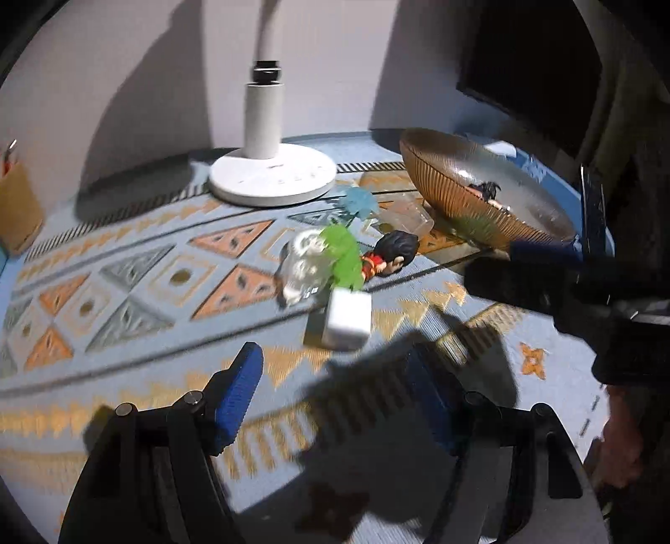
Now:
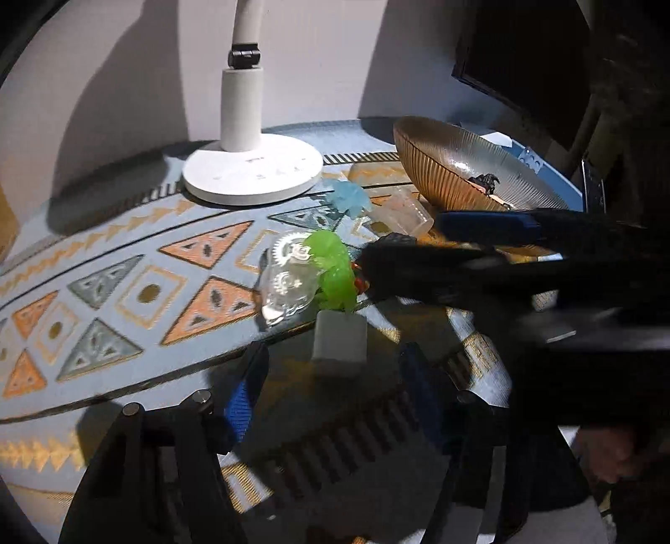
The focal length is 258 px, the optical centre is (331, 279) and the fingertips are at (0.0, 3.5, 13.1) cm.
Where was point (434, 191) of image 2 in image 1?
[434, 197]
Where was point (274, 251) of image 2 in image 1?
[293, 245]
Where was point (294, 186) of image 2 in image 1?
[310, 191]
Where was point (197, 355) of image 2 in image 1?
[224, 330]
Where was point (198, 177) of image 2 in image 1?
[224, 180]
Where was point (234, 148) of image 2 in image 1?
[256, 156]
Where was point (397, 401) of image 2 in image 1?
[396, 371]
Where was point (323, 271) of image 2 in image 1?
[335, 260]
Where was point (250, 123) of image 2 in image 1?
[271, 133]
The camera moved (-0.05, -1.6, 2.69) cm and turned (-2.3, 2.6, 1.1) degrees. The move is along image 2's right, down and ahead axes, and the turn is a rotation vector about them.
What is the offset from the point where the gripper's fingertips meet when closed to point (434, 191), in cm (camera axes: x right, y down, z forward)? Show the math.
Same point in image 1: (434, 197)
Lens distortion: too large to triangulate
Estimated depth: about 20.8 cm
Right of the camera: about 9.1 cm
Down from the camera: about -7.8 cm
Offset = (right, down, depth) - fingertips = (9.1, -7.8, 20.8) - (0.0, 3.5, 13.1) = (9.1, -11.3, 7.7) cm
If I closed now, would that point be between the fingertips? no
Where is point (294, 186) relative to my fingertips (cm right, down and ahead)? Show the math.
Same point in image 1: (310, 191)
Lens distortion: small
With the camera's turn undone = (310, 191) rotated by (2.3, -2.6, -1.1) degrees = (296, 179)
Shift in y = 179 - 186 = -7 px, too small to triangulate
Estimated depth: about 22.2 cm
Right of the camera: about -3.4 cm
Down from the camera: about -8.4 cm
Offset = (right, down, depth) - fingertips = (-3.4, -8.4, 22.2) - (0.0, 3.5, 13.1) = (-3.4, -11.9, 9.1) cm
If I closed now, would that point be between the fingertips? no
